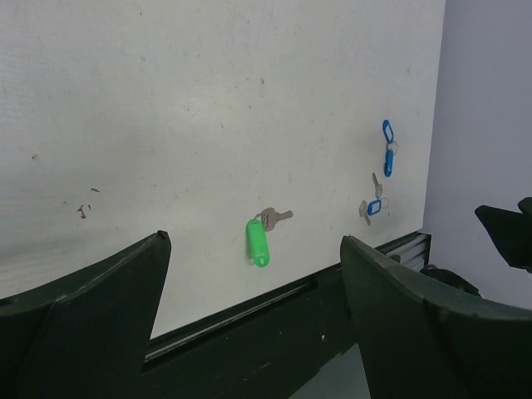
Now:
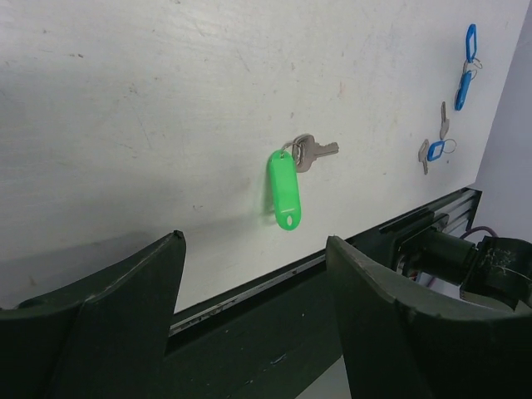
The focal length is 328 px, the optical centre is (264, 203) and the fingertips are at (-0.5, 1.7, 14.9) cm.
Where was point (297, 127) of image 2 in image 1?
[263, 204]
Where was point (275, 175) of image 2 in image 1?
[251, 234]
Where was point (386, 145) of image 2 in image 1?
[330, 208]
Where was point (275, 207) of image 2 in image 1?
[252, 254]
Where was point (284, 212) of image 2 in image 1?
[258, 256]
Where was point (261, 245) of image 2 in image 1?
[244, 278]
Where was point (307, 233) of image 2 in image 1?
[276, 271]
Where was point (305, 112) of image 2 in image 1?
[267, 195]
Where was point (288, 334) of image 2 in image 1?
[270, 346]
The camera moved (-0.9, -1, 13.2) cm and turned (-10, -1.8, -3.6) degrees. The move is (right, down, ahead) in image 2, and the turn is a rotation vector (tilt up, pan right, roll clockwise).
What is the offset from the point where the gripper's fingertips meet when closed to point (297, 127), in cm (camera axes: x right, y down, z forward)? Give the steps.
Match in image 1: (263, 204)
Lens distortion: small
Without the rotation = (263, 204) rotated by (10, 1.8, 3.6) degrees = (275, 146)
Disparity in x = 275 - 297 = -22 px
Pixels from centre = 275 - 264 = 11 px
Depth = (focal length × move right - pixels from centre × move ahead) / disparity = (328 × (-0.9) - 11 × 13.2) / (-22) = (-295.2 - 145.2) / (-22) = -440.4 / (-22) = 20.0 cm
Right of the camera = (x - centre x) × depth / focal length = (297 - 264) × 20.0 / 328 = 2.0 cm
Down from the camera = (y - centre y) × depth / focal length = (127 - 203) × 20.0 / 328 = -4.6 cm
From the fingertips = (right, down, depth) - fingertips = (2.0, -4.6, 20.0) - (-0.5, 1.7, 14.9) = (2.5, -6.3, 5.1) cm
Between the fingers? no
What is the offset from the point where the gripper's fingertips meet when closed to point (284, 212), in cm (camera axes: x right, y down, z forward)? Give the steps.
Match in image 1: (258, 256)
Lens distortion: small
Without the rotation = (258, 256) rotated by (10, 1.8, 3.6) degrees = (267, 198)
Disparity in x = 267 - 284 = -17 px
Pixels from centre = 267 - 264 = 3 px
Depth = (focal length × move right - pixels from centre × move ahead) / disparity = (328 × (-0.9) - 3 × 13.2) / (-17) = (-295.2 - 39.6) / (-17) = -334.8 / (-17) = 19.7 cm
Right of the camera = (x - centre x) × depth / focal length = (284 - 264) × 19.7 / 328 = 1.2 cm
Down from the camera = (y - centre y) × depth / focal length = (212 - 203) × 19.7 / 328 = 0.5 cm
From the fingertips = (right, down, depth) - fingertips = (1.2, 0.5, 19.7) - (-0.5, 1.7, 14.9) = (1.7, -1.2, 4.8) cm
Between the fingers? no
